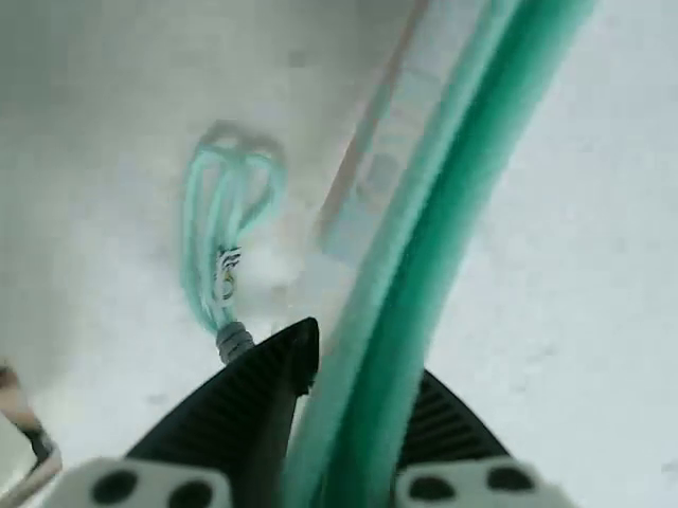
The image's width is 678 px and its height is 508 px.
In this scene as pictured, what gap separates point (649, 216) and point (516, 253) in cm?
7.1

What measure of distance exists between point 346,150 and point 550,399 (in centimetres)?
19.3

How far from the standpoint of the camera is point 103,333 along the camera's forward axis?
232 mm

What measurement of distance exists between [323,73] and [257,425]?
0.512 feet

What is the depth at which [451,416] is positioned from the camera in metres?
0.095

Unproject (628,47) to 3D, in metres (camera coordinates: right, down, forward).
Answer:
(0.124, -0.092, 0.212)

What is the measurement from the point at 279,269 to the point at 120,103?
0.098 m

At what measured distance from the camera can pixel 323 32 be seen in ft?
0.643

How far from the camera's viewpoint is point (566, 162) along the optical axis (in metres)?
0.229

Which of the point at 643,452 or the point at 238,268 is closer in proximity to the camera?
the point at 238,268

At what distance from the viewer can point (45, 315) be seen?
22.5cm

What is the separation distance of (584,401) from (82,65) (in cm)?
31.3

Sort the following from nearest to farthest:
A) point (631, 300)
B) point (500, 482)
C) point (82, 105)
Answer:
1. point (500, 482)
2. point (82, 105)
3. point (631, 300)

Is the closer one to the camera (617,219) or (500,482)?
(500,482)

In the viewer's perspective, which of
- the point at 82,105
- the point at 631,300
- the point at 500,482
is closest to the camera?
the point at 500,482

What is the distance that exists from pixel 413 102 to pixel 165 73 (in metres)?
0.102

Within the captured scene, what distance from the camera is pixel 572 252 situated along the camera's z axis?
24.9cm

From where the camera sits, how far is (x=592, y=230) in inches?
9.65

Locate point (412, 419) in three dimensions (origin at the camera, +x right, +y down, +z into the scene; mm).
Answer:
(12, 33, 94)

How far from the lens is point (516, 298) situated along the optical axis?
25.6 cm

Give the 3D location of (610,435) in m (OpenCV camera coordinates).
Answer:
(0.165, 0.114, 0.302)

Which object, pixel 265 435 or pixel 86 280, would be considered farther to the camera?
pixel 86 280

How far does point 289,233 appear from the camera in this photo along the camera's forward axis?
0.226 m
